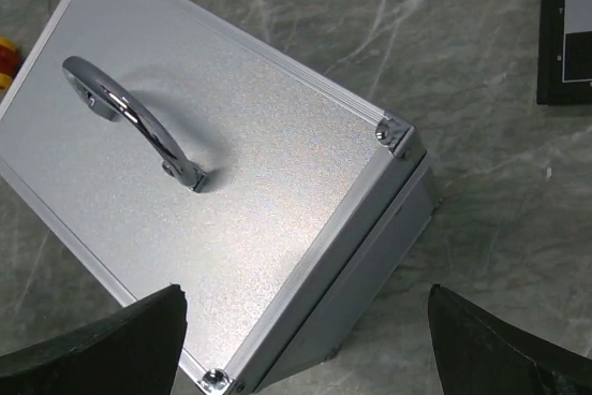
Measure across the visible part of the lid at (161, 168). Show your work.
Real size ≈ 15.2 cm
Opposite edges: (90, 269), (254, 40)
Size in the image = sqrt((254 - 90)^2 + (269 - 40)^2) = 282 px
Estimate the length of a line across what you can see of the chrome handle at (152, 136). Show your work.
Real size ≈ 8.7 cm
Opposite edges: (63, 61), (205, 181)
Size in the image = sqrt((205 - 63)^2 + (181 - 61)^2) = 186 px
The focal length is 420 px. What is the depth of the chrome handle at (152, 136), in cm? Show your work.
Depth = focal length * real size / size in the image = 420 * 8.7 / 186 = 19.6 cm
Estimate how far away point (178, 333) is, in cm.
14.1
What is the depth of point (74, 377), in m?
0.082
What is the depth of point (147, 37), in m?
0.243
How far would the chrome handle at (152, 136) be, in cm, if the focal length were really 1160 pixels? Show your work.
Depth = focal length * real size / size in the image = 1160 * 8.7 / 186 = 54.3 cm
